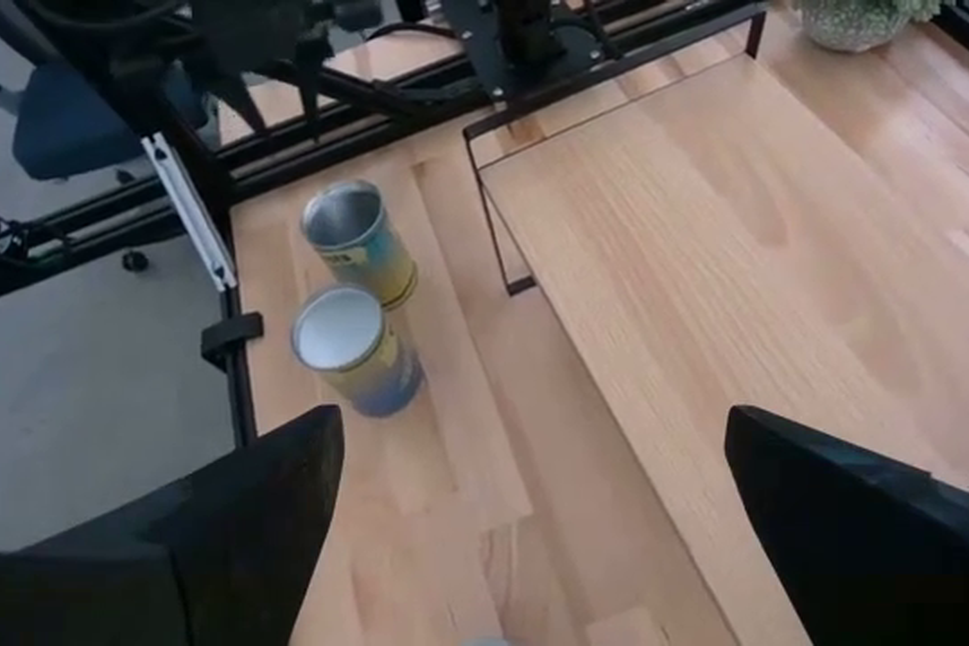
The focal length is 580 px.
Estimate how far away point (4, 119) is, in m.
2.23
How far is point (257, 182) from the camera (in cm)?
61.2
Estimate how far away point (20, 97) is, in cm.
161.3
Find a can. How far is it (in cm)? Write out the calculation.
Location: (347, 230)
Edge pixels: (324, 191), (407, 298)
Apparent span = sqrt((407 - 324)^2 + (298 - 191)^2) = 135 px
True span ≈ 11.2 cm
Depth = focal length * true span / apparent span = 580 * 11.2 / 135 = 48.1 cm
